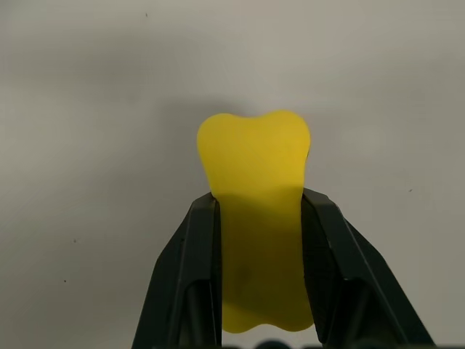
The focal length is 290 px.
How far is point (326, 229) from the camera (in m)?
0.070
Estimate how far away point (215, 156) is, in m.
0.089
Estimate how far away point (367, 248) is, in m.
0.067
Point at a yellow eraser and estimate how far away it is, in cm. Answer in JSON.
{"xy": [254, 156], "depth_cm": 8.8}
